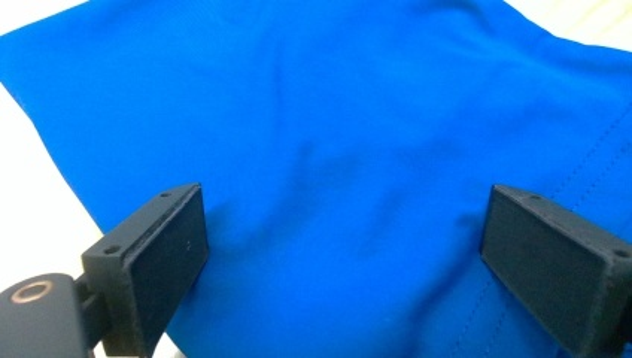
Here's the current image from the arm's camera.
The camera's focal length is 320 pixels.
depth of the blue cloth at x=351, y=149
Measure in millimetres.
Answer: The camera is 113 millimetres from the blue cloth at x=351, y=149.
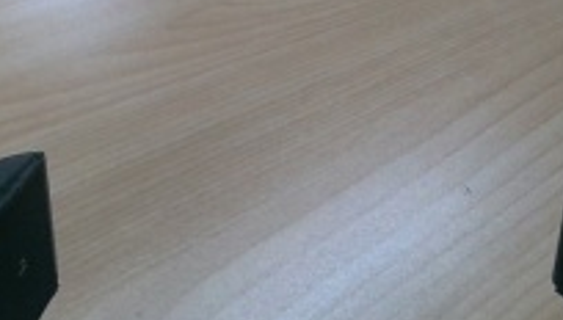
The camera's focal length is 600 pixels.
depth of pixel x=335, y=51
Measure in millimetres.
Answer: The camera is 251 millimetres from pixel x=335, y=51.
